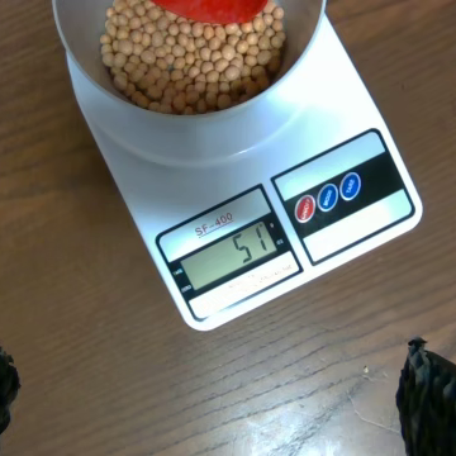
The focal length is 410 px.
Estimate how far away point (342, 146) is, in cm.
23.2
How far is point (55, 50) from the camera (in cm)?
26.3
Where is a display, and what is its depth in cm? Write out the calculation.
Location: (247, 246)
Opposite edges: (187, 275), (270, 236)
Size in pixels = sqrt((270 - 187)^2 + (275 - 236)^2) = 92 px
True size ≈ 5.1 cm
Depth = focal length * true size / size in pixels = 410 * 5.1 / 92 = 22.7 cm
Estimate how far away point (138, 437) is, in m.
0.24
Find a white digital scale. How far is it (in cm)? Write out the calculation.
Location: (259, 210)
Opposite edges: (125, 200), (364, 86)
Size in pixels = sqrt((364 - 125)^2 + (200 - 86)^2) = 265 px
True size ≈ 15.0 cm
Depth = focal length * true size / size in pixels = 410 * 15.0 / 265 = 23.2 cm
